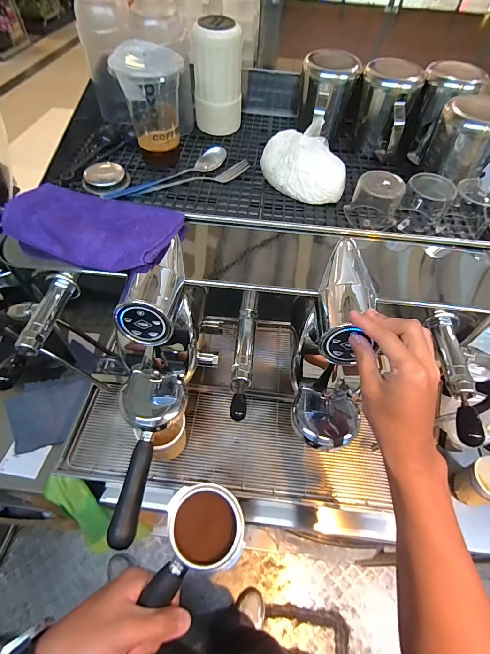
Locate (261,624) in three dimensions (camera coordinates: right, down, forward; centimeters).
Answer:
(5.6, 103.2, 113.7)

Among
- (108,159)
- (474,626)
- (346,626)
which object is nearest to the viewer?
(474,626)

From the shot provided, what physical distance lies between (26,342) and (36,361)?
1.583 feet

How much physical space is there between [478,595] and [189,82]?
732 millimetres

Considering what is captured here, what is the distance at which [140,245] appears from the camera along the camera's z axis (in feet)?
1.309

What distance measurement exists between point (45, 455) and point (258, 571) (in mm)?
1007

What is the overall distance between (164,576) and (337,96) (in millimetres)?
666

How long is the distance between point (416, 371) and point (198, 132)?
52.5cm

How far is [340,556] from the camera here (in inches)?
33.97

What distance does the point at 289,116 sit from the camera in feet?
2.012

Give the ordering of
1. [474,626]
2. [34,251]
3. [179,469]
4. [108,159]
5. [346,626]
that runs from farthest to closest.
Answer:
[346,626] → [179,469] → [108,159] → [34,251] → [474,626]

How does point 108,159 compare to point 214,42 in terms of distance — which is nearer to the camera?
point 214,42

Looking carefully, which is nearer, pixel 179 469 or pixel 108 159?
pixel 108 159

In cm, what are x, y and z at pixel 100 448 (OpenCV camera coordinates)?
(-26.3, 22.2, 59.5)

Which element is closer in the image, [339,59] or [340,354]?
[340,354]

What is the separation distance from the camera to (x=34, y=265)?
0.467 meters

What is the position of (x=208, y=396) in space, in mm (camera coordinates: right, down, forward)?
(-72, 137, 649)

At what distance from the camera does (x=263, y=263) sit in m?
1.009

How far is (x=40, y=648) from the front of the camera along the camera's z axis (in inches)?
10.98

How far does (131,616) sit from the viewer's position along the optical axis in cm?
29.2

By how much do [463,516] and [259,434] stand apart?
44.7 centimetres

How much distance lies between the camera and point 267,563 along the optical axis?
126.6 cm

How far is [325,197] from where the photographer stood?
46.3 cm
